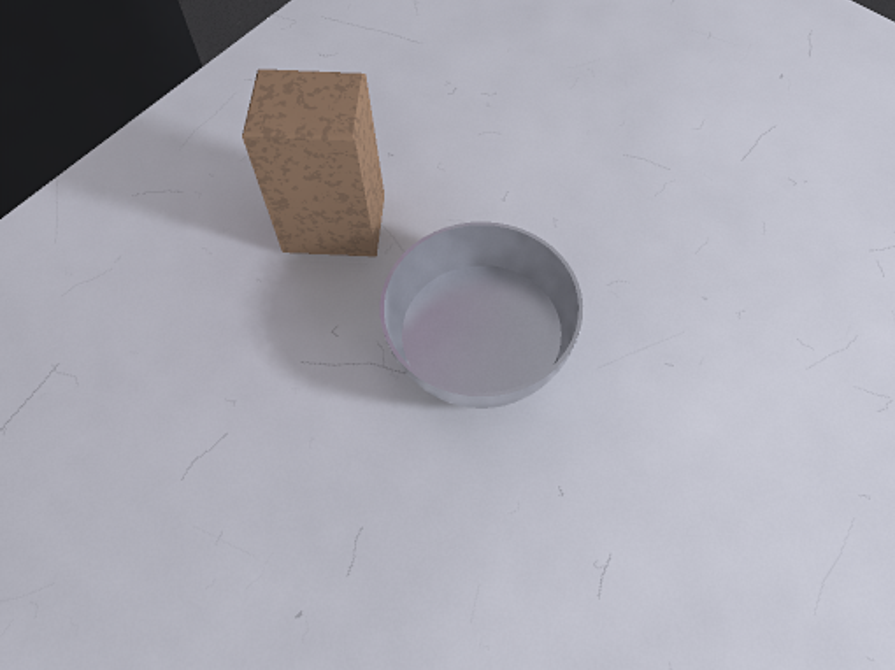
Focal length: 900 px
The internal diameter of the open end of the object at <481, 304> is 2 inches.
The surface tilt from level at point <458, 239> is 81 degrees.
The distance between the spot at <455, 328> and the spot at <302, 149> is 3 inches.
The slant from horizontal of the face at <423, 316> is 0 degrees.
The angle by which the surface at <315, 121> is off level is 0 degrees.
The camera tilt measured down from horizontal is 61 degrees.
